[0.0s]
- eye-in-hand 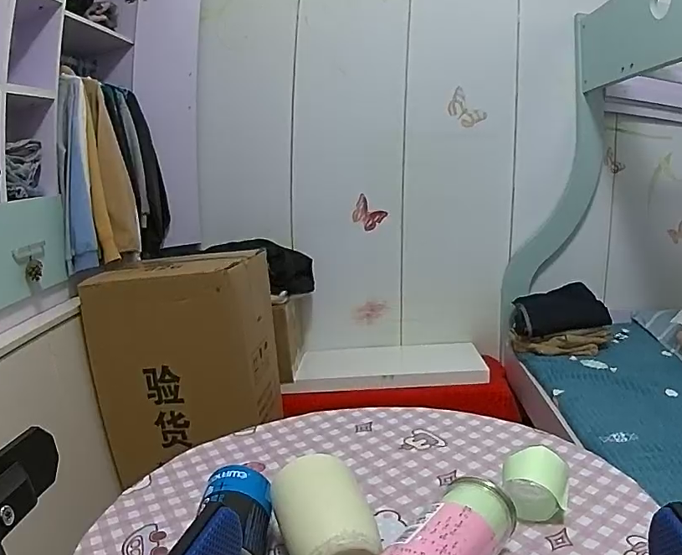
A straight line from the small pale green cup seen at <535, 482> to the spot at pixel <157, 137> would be 1.75 m long.
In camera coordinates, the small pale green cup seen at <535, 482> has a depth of 0.39 m.
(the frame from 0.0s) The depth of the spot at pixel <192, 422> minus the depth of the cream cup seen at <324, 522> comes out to 0.90 m.
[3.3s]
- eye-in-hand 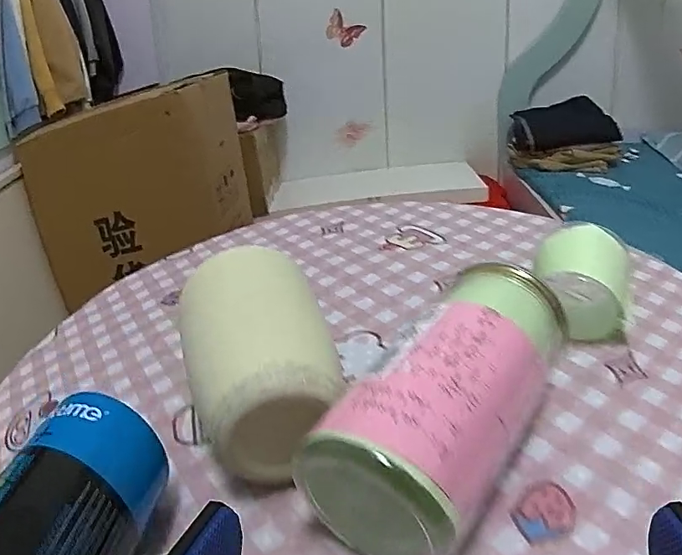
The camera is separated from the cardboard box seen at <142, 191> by 1.03 m.
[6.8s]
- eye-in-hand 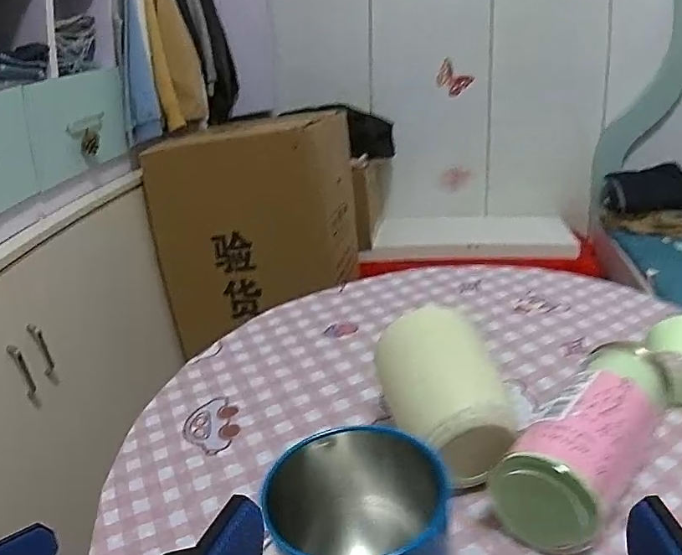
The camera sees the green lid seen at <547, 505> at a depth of 0.22 m.
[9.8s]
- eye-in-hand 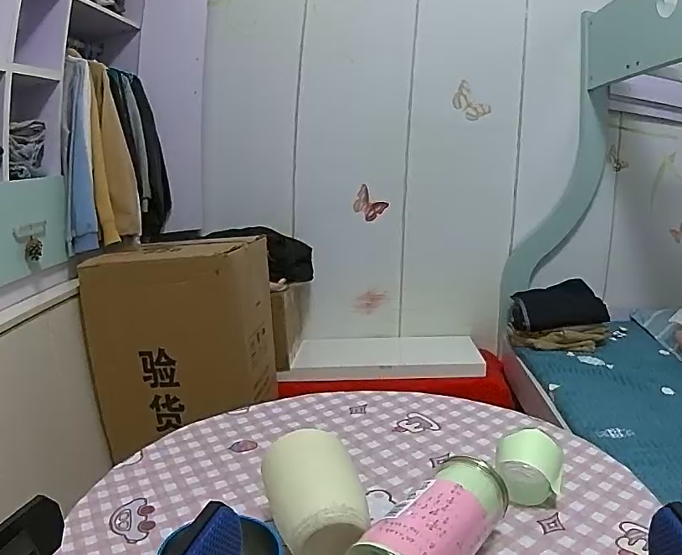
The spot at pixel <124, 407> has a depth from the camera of 1.27 m.
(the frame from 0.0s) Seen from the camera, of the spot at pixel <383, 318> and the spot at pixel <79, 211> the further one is the spot at pixel <383, 318>.
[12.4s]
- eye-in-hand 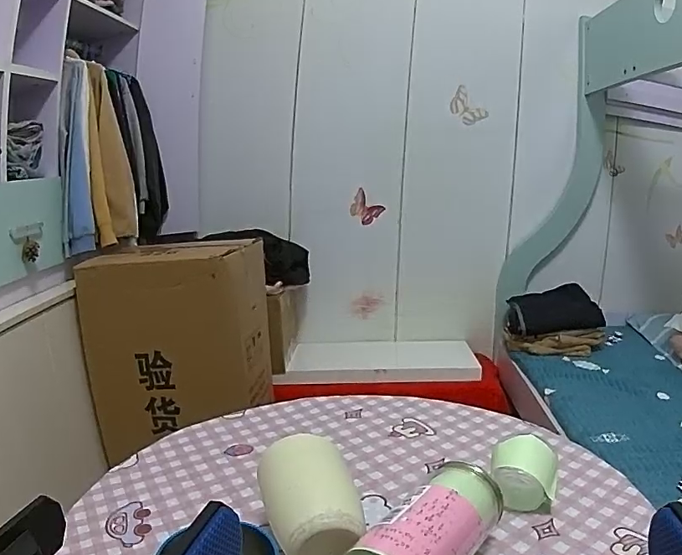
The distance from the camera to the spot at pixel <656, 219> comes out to 1.77 m.
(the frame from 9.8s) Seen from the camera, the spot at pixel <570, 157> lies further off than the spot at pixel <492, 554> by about 1.41 m.
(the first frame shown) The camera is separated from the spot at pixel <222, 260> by 1.30 m.
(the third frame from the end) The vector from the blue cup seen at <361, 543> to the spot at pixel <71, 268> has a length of 0.98 m.
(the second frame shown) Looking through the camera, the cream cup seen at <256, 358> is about 0.21 m away.
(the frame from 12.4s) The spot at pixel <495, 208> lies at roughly 1.83 m from the camera.
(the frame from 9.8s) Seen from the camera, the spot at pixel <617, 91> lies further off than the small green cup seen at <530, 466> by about 1.24 m.
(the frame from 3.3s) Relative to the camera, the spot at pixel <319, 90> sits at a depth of 1.64 m.
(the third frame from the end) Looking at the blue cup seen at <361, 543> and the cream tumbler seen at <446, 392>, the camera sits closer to the blue cup.
